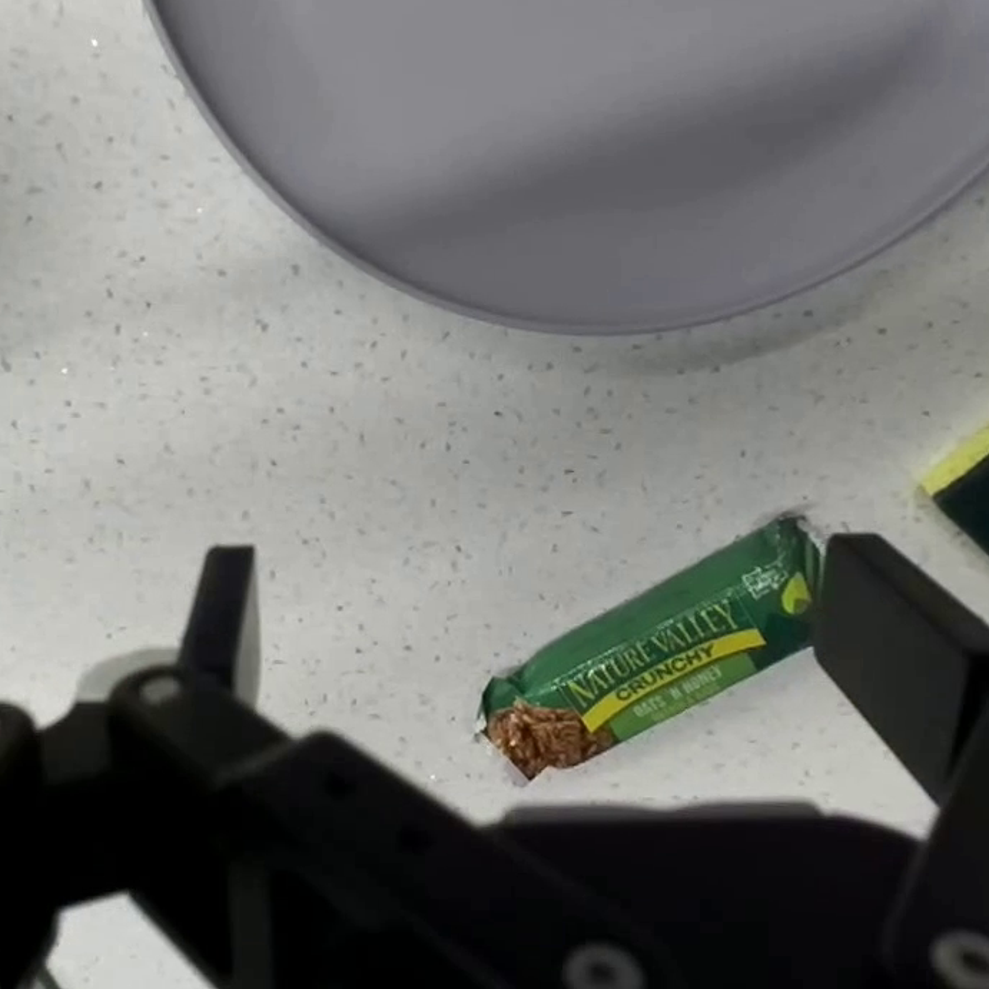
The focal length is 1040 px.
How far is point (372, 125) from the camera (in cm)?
28.9
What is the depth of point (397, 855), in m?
0.08
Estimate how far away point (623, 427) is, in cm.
33.8
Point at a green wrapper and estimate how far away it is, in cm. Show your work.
Position in the image: (657, 653)
Edge pixels: (632, 598), (691, 708)
Span in pixels = sqrt((691 - 632)^2 + (708 - 598)^2) = 125 px
Physical span ≈ 4.2 cm
Depth = focal length * physical span / span in pixels = 1040 * 4.2 / 125 = 34.9 cm
